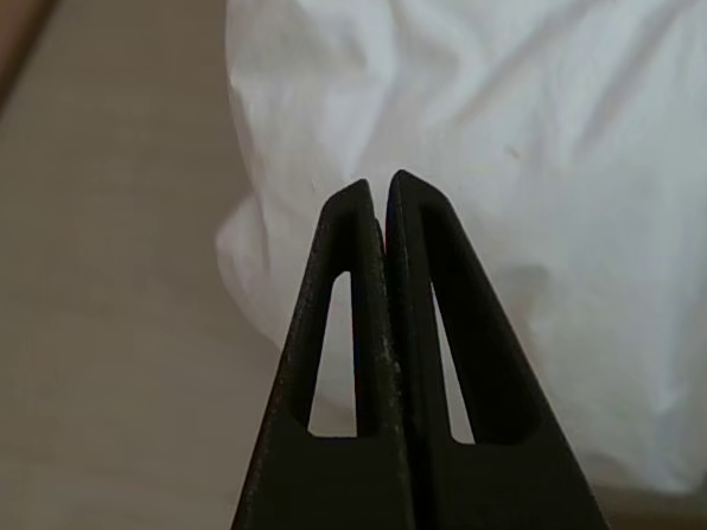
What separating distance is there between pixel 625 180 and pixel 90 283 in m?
0.82

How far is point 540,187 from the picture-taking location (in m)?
0.42

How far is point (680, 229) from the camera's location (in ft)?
1.36

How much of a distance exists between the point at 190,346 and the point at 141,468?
16.5cm

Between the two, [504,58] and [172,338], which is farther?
[172,338]

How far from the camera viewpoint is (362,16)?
0.47m

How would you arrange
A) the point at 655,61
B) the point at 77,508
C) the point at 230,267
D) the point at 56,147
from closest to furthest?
the point at 655,61, the point at 230,267, the point at 77,508, the point at 56,147

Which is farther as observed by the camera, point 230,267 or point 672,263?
point 230,267

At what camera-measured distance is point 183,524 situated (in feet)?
3.03

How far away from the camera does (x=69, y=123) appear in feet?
3.85

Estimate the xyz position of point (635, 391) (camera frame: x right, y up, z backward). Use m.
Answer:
(0.166, -0.074, -0.459)

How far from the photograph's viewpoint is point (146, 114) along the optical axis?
1180 mm

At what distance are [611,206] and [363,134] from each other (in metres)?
0.15

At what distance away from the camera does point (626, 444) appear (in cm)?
48.6

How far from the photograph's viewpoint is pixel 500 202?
1.401ft

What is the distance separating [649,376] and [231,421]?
0.62m

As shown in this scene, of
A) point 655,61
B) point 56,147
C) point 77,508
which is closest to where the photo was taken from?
point 655,61

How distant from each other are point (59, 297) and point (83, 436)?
20.0 centimetres

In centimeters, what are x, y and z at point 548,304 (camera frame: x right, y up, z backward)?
(11.2, -2.2, -44.3)

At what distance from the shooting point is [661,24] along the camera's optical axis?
0.41m

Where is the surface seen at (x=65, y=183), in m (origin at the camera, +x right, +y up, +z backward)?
(-0.425, 0.122, -1.123)

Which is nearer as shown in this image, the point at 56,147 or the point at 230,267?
the point at 230,267

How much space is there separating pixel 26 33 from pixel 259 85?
910 mm
